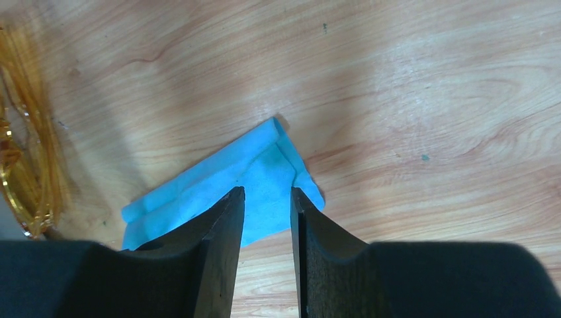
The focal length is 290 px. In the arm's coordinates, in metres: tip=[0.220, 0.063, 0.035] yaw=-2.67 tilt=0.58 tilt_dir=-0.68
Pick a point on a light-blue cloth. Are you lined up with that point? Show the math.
Light-blue cloth: pixel (258, 163)
Going straight down, the gripper lands at: (276, 179)
Error right in the picture: about -0.011 m
Error up in the picture: about 0.010 m
Picture right, in the arm's axes = (cos(yaw), sin(yaw)) = (cos(-2.67), sin(-2.67)) = (-0.891, -0.454)
Picture up, in the arm's axes = (-sin(yaw), cos(yaw)) = (0.454, -0.891)
Move = error right * picture right + error up * picture up = -0.011 * (-0.891, -0.454) + 0.010 * (0.454, -0.891) = (0.014, -0.004) m
Goal = tip + move = (0.220, 0.063) + (0.014, -0.004) = (0.234, 0.059) m
Distance to move = sqrt(0.014^2 + (-0.004)^2) = 0.015 m
Lined up (within 0.02 m)? 0.015 < 0.02, so yes
